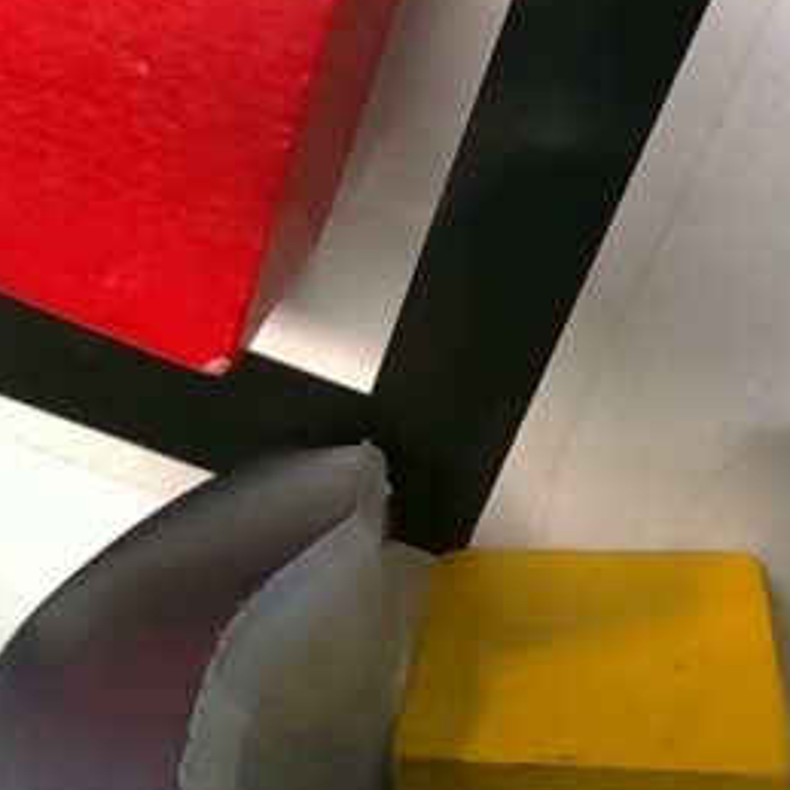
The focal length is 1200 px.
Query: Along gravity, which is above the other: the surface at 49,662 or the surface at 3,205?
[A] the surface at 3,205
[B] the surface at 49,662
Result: B
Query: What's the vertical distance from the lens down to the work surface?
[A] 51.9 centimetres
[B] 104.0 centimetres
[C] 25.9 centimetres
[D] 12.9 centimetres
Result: D
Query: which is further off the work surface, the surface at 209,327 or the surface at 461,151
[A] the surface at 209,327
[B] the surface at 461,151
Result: A
